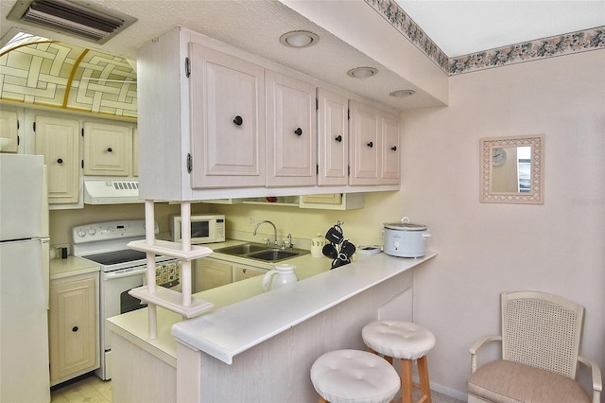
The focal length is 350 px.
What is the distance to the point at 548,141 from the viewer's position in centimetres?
216

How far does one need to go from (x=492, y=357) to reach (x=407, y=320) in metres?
0.59

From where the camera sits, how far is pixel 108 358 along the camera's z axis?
2881mm

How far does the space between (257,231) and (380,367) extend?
2.65 metres

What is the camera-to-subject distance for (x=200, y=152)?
1.28 m

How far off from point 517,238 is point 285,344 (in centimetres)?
171

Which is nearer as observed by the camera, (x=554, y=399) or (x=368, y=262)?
(x=554, y=399)

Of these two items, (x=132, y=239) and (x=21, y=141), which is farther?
(x=132, y=239)

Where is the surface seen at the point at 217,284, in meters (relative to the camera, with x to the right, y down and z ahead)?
(-0.86, 0.84, 3.49)

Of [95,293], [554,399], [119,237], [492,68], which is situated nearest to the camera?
[554,399]

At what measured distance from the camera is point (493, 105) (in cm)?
235

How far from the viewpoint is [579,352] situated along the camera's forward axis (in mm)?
2105

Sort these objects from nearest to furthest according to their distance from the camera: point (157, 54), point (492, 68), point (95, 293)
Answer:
point (157, 54) < point (492, 68) < point (95, 293)

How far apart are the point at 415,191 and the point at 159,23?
2120 mm

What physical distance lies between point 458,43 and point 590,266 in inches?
62.5

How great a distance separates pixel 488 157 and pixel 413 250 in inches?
32.2

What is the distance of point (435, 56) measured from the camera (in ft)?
7.39

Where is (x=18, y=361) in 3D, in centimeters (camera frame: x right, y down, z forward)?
(-195, 110, 237)

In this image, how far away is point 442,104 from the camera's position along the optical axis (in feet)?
8.20

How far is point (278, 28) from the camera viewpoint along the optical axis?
4.20 feet

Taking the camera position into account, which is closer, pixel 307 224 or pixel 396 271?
pixel 396 271

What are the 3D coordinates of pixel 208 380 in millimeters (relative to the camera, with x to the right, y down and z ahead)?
(-351, 668, 1287)

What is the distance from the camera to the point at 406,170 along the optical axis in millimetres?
2762
